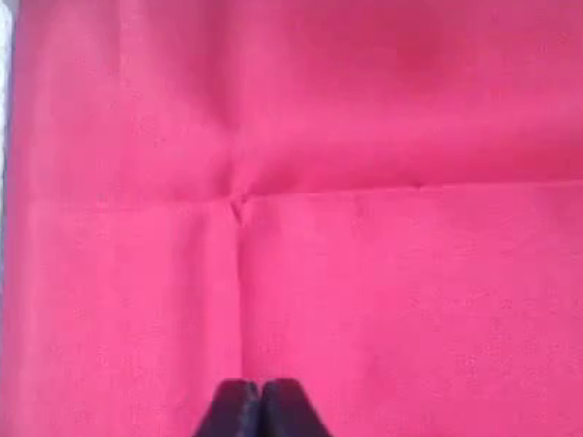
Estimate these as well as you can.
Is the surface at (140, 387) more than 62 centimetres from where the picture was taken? No
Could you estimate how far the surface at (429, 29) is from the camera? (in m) 0.284 metres
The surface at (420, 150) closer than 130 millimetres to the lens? No
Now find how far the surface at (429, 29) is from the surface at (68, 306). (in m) 0.182 metres
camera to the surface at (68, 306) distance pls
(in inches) 11.3 inches
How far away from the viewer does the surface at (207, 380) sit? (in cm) 28.1 centimetres
